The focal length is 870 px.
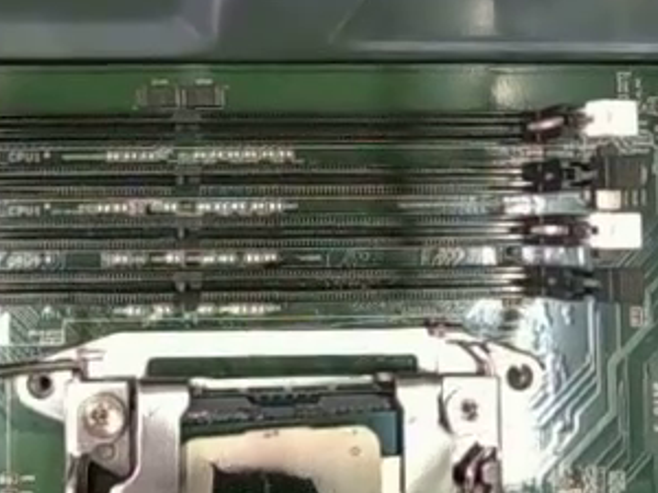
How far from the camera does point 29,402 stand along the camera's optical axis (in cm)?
16.5

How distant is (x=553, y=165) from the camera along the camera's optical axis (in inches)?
6.90

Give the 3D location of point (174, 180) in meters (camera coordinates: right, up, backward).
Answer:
(-0.030, 0.013, -0.168)

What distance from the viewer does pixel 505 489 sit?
0.601 ft

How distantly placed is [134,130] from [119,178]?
0.010 meters

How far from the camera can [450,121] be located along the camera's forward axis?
177 mm

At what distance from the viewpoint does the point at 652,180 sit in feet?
0.615

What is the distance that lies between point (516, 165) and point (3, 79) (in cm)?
10.3

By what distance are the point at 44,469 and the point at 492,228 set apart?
100 millimetres

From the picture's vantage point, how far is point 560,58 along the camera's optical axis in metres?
0.181

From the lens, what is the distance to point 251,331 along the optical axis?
17.2 cm

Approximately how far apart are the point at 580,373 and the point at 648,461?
0.89 inches

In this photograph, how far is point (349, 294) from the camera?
175mm

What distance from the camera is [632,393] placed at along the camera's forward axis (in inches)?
7.38

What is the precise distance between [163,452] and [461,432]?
0.189 feet

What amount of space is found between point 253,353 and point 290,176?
1.40 inches

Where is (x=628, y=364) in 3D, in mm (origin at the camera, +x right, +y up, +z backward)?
(60, -24, -187)

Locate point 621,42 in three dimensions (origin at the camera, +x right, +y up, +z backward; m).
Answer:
(0.057, 0.040, -0.177)
